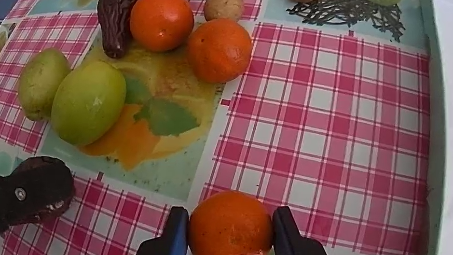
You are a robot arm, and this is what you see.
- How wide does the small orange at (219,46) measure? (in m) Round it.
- Best guess: 0.03m.
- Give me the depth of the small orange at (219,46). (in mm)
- 144mm from the camera.
